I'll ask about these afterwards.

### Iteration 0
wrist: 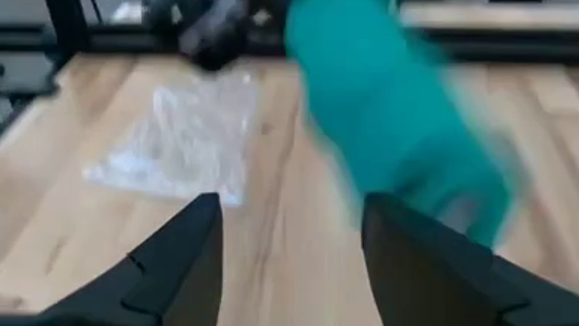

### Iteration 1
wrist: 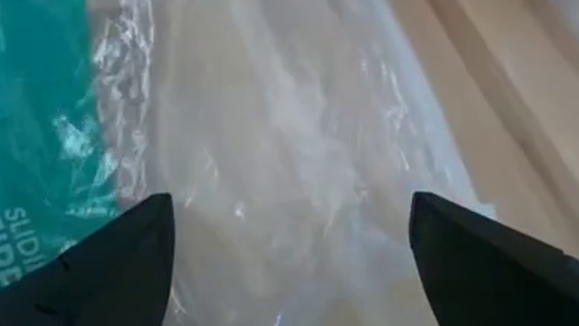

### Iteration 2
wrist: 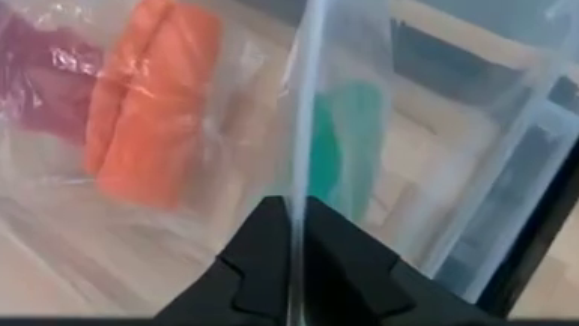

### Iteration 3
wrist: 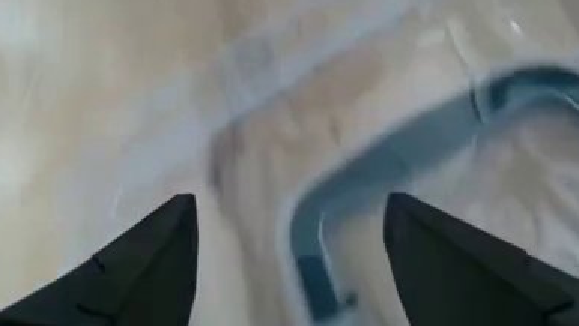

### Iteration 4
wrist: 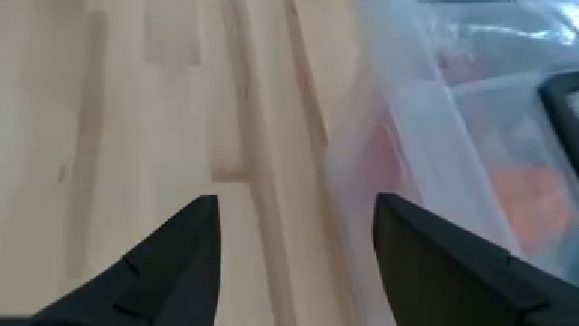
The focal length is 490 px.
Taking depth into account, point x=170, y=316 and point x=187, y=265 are 0.9 centimetres apart.
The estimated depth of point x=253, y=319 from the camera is 27.6 centimetres.
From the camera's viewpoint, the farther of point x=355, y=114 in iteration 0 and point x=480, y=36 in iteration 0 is point x=480, y=36 in iteration 0.
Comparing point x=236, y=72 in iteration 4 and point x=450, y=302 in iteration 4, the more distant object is point x=236, y=72 in iteration 4.
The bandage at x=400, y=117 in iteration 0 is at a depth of 12.1 centimetres.
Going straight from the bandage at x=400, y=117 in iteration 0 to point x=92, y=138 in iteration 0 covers 44.6 centimetres.
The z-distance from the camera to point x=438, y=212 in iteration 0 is 11.8 centimetres.
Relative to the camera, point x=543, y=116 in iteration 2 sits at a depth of 25.3 centimetres.
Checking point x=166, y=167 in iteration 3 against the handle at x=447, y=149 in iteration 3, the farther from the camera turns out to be point x=166, y=167 in iteration 3.
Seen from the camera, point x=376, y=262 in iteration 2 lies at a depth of 7.4 centimetres.
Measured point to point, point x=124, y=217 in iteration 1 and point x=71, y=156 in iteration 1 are 4.9 centimetres apart.
